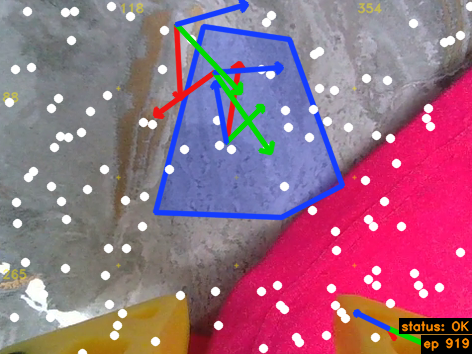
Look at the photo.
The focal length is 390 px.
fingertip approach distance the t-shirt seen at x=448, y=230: 0.03 m.
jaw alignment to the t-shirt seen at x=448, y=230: Right: 0.06 m and up: 0.00 m.
